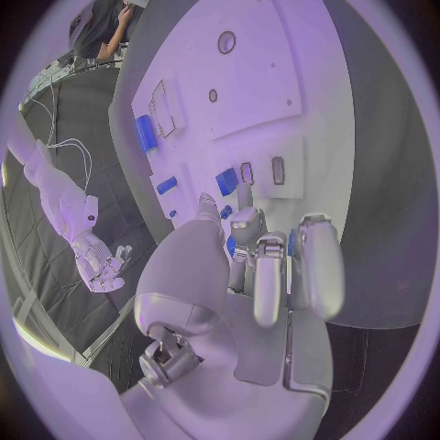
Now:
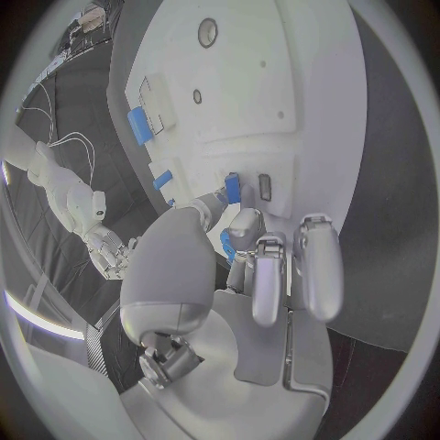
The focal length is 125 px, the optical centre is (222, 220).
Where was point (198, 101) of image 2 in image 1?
[213, 99]
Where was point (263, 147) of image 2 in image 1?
[274, 134]
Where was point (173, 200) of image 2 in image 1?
[175, 211]
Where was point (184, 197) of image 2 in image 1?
[188, 203]
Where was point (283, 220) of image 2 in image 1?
[295, 201]
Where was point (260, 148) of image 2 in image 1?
[271, 135]
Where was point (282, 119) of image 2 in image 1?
[291, 105]
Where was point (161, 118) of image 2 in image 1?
[173, 119]
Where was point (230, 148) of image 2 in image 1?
[242, 141]
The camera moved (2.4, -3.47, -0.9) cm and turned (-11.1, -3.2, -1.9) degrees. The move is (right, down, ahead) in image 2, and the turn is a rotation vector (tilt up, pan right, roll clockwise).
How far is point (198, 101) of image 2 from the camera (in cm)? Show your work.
Same point in image 1: (213, 99)
Lens distortion: too large to triangulate
Estimated depth ≈ 10.3 cm
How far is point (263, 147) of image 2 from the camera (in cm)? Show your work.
Same point in image 1: (274, 134)
Lens distortion: too large to triangulate
Estimated depth ≈ 9.7 cm
